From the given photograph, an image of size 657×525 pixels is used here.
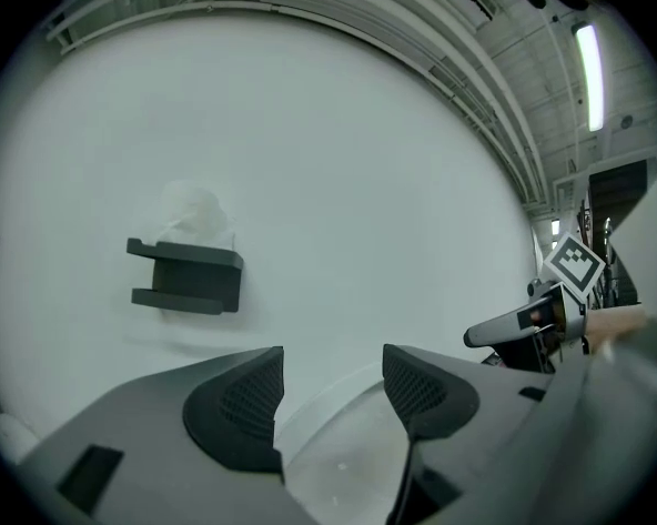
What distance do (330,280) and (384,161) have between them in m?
0.399

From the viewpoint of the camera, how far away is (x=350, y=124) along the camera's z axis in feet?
1.401

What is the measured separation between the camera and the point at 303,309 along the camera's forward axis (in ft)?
1.062

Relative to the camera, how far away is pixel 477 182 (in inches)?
30.01

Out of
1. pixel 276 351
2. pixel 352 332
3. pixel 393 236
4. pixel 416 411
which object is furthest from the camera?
pixel 393 236

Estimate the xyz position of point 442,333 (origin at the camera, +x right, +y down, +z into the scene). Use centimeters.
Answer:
(38.3, 23.9, 47.1)

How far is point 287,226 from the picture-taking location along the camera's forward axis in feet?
1.081

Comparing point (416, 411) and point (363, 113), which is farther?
point (363, 113)

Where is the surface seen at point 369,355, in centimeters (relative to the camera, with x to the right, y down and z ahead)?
(9.7, 22.5, 36.4)

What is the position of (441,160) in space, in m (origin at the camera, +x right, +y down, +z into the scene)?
(0.502, -0.464, 0.601)

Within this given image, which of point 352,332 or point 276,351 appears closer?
point 276,351

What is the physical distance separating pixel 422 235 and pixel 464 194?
472 mm

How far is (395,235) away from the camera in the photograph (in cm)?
43.0

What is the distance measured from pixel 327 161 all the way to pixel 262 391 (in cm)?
44.4

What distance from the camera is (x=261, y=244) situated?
0.307 m

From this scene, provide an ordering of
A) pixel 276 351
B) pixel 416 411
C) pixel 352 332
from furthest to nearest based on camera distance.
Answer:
1. pixel 352 332
2. pixel 276 351
3. pixel 416 411

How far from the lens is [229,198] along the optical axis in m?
0.292

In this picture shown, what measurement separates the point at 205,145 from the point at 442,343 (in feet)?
2.848

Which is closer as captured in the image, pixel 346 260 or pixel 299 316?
pixel 299 316

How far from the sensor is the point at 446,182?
0.585 meters

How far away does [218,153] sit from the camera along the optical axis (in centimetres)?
28.8

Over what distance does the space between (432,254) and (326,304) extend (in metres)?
0.379

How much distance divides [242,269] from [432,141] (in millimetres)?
912
